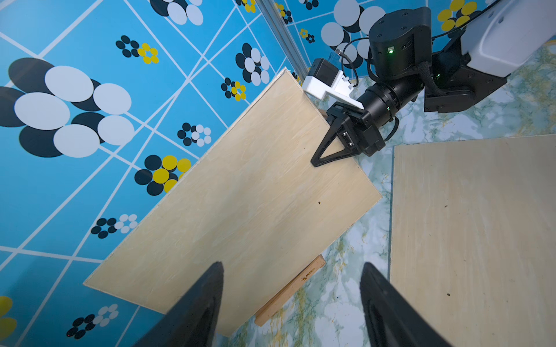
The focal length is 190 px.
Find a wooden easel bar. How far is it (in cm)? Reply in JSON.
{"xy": [290, 290], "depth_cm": 44.6}
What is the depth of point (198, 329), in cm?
7.5
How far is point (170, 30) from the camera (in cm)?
43.6
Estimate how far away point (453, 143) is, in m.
0.423
